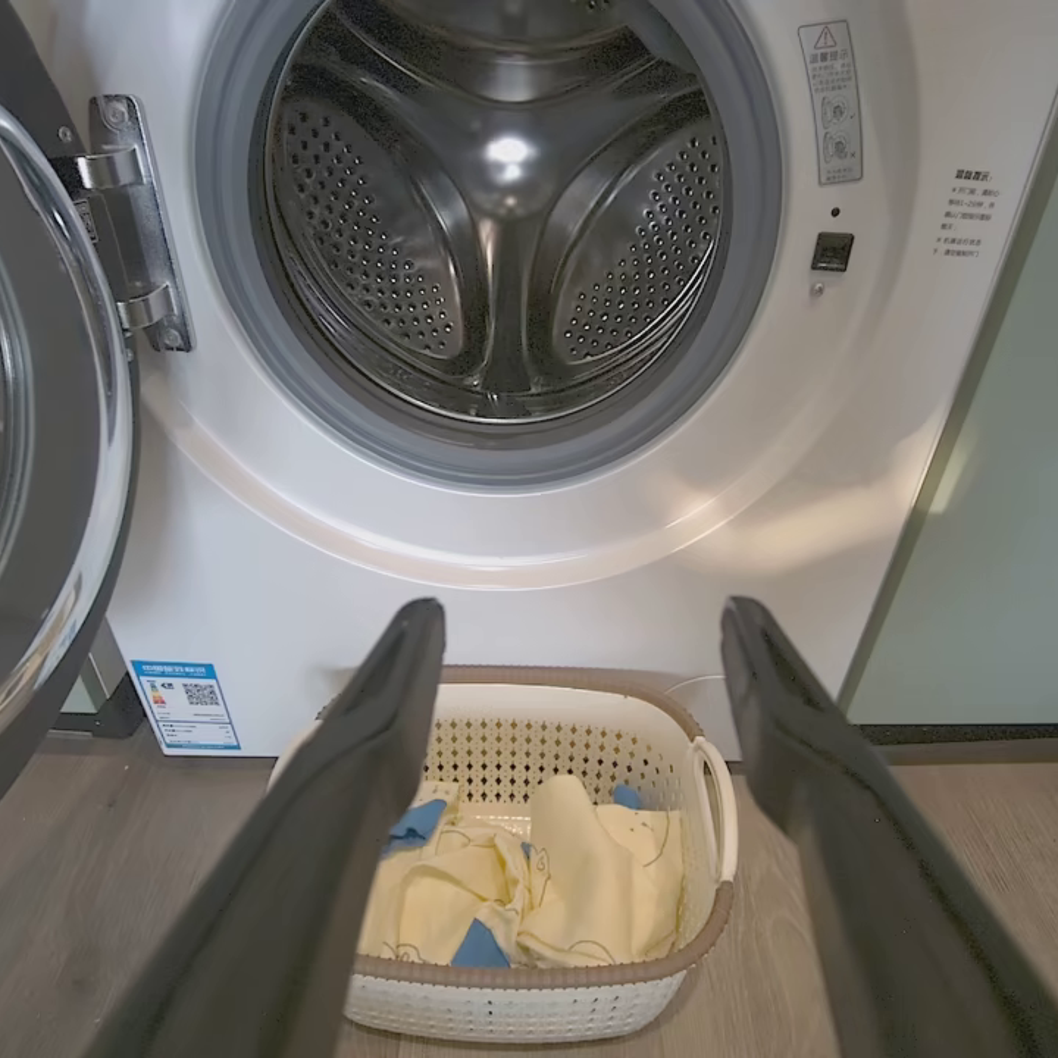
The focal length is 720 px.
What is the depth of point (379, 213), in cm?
42.8
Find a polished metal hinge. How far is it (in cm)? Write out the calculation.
Location: (140, 219)
Edge pixels: (90, 101), (145, 332)
Apparent size = √((145 − 90)² + (332 − 101)²) = 237 px
Physical size ≈ 12.0 cm
Depth = focal length × physical size ÷ apparent size = 720 × 12.0 ÷ 237 = 36.5 cm
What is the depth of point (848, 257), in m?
0.426
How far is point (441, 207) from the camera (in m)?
0.429
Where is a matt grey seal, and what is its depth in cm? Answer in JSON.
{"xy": [227, 296], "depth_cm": 42.4}
